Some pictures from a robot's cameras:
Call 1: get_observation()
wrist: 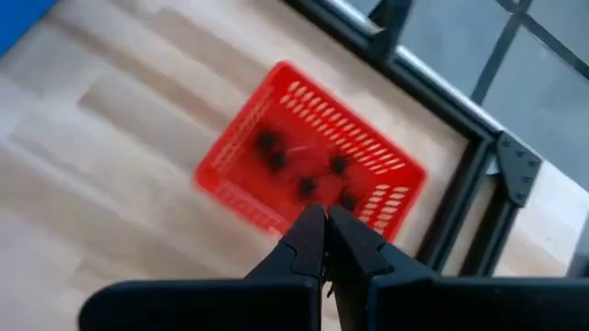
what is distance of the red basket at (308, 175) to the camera 28.0cm
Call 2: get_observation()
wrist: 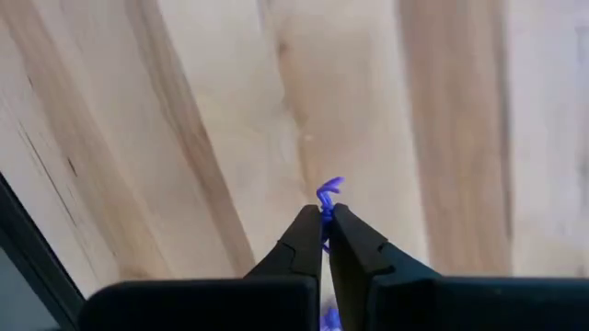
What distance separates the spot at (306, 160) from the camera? 13.7cm
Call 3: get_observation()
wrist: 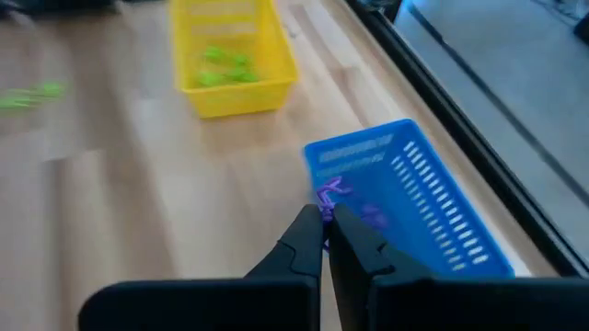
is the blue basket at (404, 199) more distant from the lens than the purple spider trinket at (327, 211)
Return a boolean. true
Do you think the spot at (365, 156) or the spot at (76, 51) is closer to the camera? the spot at (365, 156)
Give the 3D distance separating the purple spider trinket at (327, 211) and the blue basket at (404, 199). 22.0cm
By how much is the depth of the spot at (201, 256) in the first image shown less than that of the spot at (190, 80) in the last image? 5.1cm
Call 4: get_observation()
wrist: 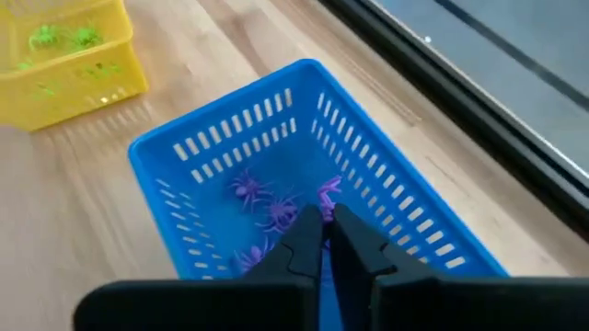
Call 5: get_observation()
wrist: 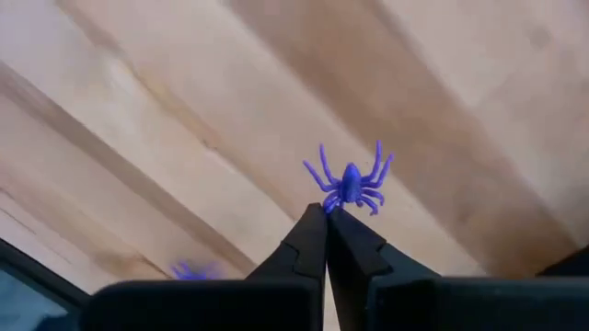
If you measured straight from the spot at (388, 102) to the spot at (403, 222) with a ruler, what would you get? 6.4cm
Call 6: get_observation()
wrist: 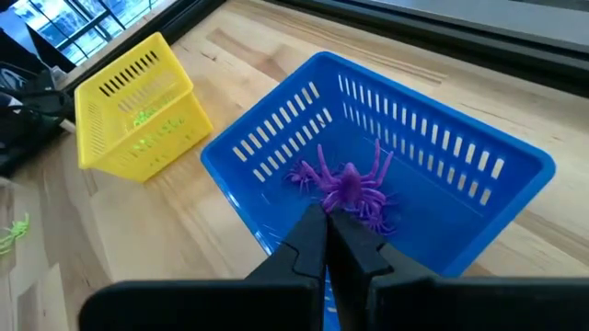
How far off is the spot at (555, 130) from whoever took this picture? 18.2cm
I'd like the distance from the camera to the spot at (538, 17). 23.4cm
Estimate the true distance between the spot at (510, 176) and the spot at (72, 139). 47.5cm
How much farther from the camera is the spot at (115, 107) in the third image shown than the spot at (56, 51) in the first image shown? 7.2cm
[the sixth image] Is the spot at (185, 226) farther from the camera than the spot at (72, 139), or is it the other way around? the spot at (72, 139)
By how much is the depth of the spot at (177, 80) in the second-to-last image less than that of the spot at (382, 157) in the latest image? 8.0cm
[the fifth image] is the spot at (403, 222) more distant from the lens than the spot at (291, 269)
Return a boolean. true
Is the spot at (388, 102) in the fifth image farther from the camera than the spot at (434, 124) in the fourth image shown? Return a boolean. false
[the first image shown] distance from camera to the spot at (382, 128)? 30.7cm
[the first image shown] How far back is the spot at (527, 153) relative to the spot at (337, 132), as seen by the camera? 5.3cm
